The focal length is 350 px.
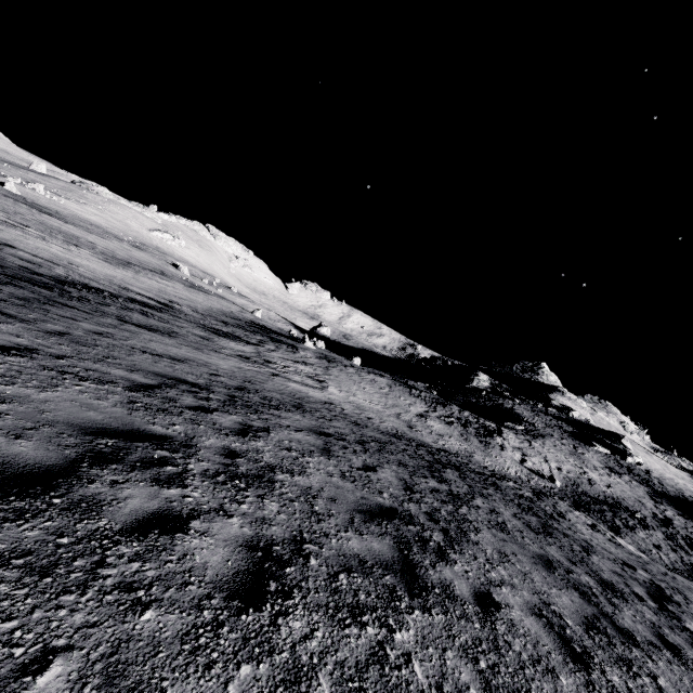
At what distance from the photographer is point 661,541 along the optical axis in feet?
61.4

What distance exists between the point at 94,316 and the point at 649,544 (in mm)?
27136

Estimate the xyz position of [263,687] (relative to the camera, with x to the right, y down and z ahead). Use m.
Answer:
(-0.52, 2.12, 2.16)

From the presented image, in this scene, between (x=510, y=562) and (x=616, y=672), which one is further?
(x=510, y=562)

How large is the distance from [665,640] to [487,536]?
118 inches

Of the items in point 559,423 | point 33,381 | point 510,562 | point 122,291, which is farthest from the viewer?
point 559,423

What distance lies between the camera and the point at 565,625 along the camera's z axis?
4828mm

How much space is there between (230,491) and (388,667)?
8.32 feet

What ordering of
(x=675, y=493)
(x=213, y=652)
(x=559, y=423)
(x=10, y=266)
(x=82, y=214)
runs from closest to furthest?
(x=213, y=652), (x=10, y=266), (x=675, y=493), (x=559, y=423), (x=82, y=214)

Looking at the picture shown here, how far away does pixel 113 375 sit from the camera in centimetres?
679

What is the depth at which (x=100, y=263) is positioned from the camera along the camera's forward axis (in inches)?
1055

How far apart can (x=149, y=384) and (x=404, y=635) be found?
21.0ft

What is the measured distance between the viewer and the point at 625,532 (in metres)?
18.5

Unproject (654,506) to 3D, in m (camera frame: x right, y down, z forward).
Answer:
(22.27, 11.55, 25.05)

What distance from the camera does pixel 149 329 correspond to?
13.7 meters

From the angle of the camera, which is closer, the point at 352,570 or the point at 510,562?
the point at 352,570

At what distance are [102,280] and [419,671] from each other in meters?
23.5

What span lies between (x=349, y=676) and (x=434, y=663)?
0.97 metres

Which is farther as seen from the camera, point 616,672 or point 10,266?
point 10,266

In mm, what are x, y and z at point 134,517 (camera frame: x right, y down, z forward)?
(-1922, 1549, 3146)

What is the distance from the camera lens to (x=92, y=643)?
1.97 m

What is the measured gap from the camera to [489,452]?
23.4 meters

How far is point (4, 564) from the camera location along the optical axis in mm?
2193
